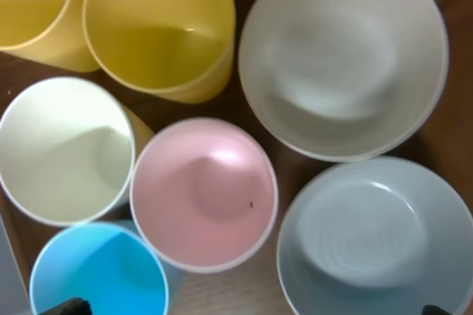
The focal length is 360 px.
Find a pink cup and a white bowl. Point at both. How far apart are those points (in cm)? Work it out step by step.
Pink cup: at (204, 188), depth: about 26.4 cm
White bowl: at (380, 246), depth: about 25.6 cm
Offset in the image plane: about 13.2 cm
Depth offset = 26.4 - 25.6 = 0.8 cm
Total distance = sqrt(offset in the image plane^2 + depth offset^2) = sqrt(13.2^2 + 0.8^2) = 13.2 cm
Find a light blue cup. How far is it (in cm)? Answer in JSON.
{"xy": [98, 266], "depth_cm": 24.7}
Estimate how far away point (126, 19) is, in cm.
20.9
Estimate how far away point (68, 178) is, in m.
0.24
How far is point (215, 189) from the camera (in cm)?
26.4
